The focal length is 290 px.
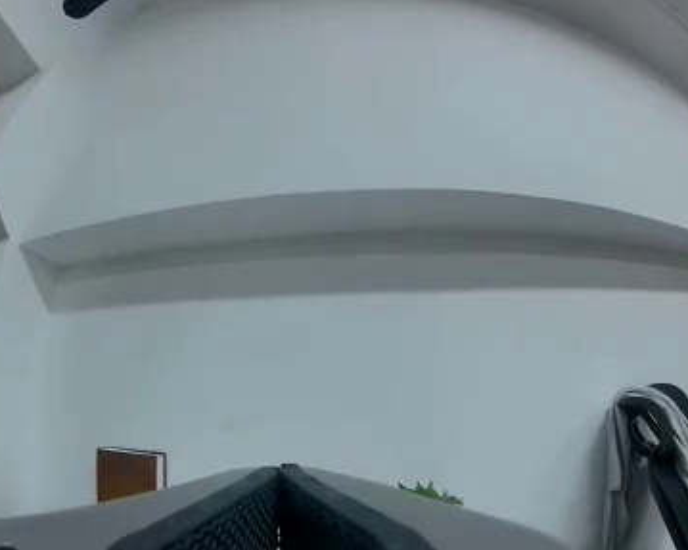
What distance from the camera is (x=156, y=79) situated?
2.386ft

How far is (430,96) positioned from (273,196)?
19.78 inches

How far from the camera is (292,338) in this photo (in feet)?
1.915

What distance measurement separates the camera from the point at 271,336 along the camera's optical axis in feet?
1.907

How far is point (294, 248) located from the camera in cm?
67.2

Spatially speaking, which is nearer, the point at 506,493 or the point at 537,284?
the point at 506,493

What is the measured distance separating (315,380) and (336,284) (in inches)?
8.38

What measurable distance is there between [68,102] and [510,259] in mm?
1426

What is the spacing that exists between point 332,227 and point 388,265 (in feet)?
0.498

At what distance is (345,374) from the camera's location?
0.564 metres

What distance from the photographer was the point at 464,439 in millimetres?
530

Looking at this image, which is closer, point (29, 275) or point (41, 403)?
point (41, 403)

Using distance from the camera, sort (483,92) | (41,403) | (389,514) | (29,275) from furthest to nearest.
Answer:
(483,92), (29,275), (41,403), (389,514)

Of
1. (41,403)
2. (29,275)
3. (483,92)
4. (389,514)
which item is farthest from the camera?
(483,92)

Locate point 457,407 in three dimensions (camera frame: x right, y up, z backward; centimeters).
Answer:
(24.1, -26.2, -55.6)

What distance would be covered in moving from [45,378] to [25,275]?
0.287 meters

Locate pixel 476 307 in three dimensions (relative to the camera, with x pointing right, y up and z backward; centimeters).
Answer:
(30.1, -6.7, -65.1)

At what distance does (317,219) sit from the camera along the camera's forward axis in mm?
629

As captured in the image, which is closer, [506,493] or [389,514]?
[389,514]

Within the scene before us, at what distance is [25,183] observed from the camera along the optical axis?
49.8 centimetres

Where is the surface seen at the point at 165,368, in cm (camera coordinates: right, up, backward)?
(-38.3, -19.8, -52.7)

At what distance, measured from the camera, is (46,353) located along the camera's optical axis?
49.9 cm

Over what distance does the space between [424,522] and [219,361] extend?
57.5 cm
